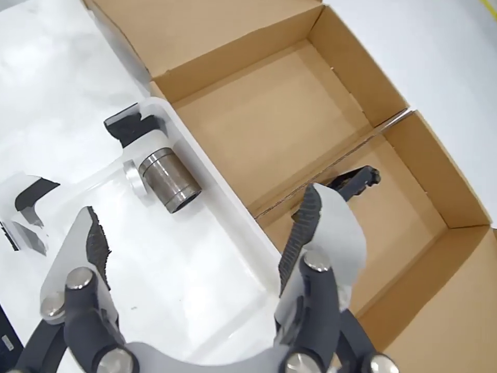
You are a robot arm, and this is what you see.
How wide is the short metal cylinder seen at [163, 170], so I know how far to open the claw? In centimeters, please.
4.9 cm
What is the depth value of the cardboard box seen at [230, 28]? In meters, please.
0.349 m
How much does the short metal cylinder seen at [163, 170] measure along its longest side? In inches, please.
2.9 in
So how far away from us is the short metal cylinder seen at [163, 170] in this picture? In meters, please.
0.300 m
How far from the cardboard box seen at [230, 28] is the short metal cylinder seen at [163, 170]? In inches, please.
9.2 in
